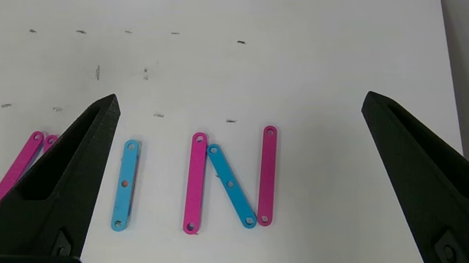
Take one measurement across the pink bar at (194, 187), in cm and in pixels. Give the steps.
Real span ~ 13.0 cm
Edge pixels: (190, 234), (199, 132)
Apparent span = sqrt((199 - 190)**2 + (234 - 132)**2) = 102 px
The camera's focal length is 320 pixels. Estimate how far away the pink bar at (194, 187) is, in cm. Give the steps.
Depth = focal length * real span / apparent span = 320 * 13.0 / 102 = 40.8 cm
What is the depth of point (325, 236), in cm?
37.7
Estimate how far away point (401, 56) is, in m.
0.446
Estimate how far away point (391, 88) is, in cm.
43.1
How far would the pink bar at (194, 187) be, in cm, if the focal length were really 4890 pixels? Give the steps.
Depth = focal length * real span / apparent span = 4890 * 13.0 / 102 = 623.2 cm
